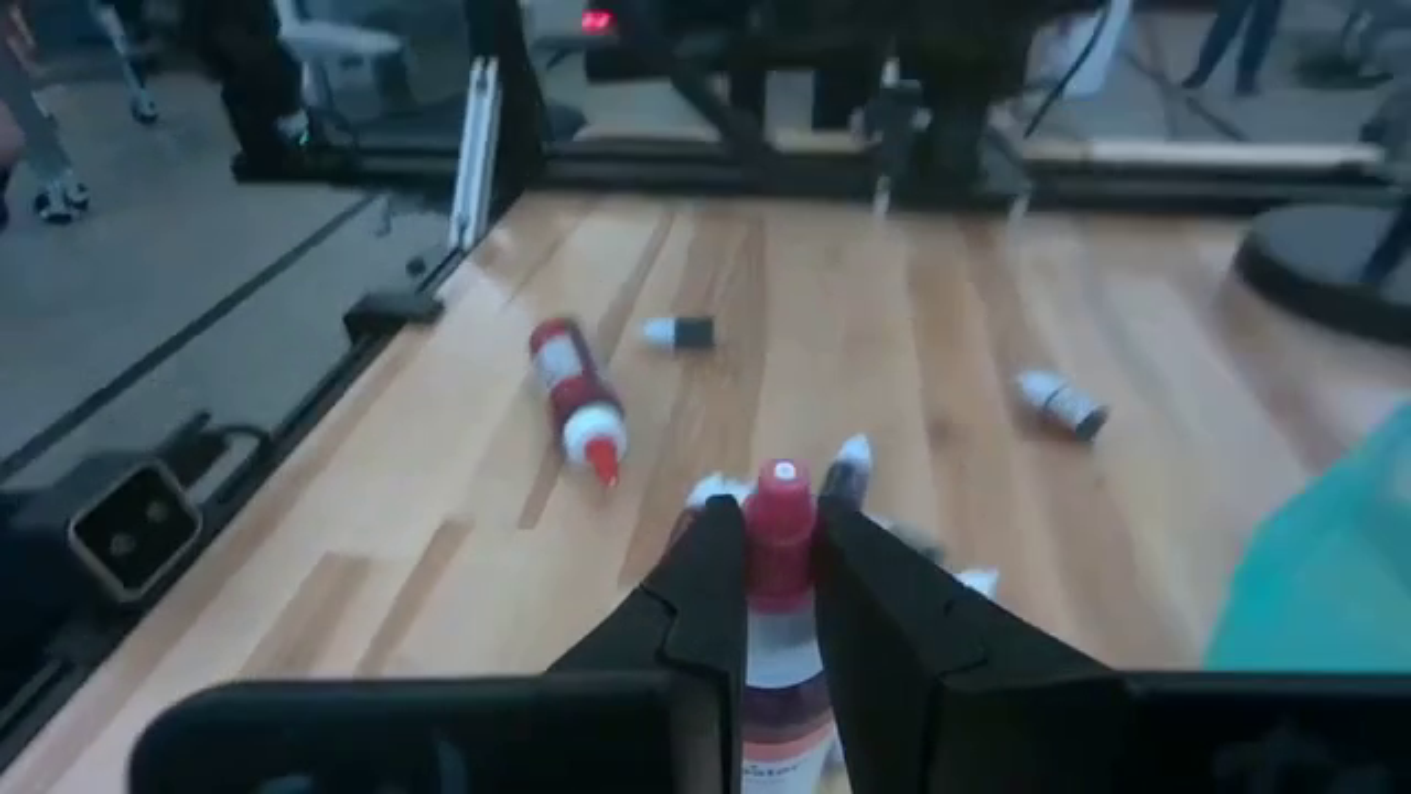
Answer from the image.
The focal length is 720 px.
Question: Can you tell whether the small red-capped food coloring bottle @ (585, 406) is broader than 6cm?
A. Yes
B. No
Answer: B.

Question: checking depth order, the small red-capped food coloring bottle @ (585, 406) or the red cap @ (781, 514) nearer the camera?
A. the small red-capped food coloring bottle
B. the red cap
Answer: B.

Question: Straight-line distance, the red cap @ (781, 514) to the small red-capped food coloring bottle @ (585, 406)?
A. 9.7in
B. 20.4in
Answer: A.

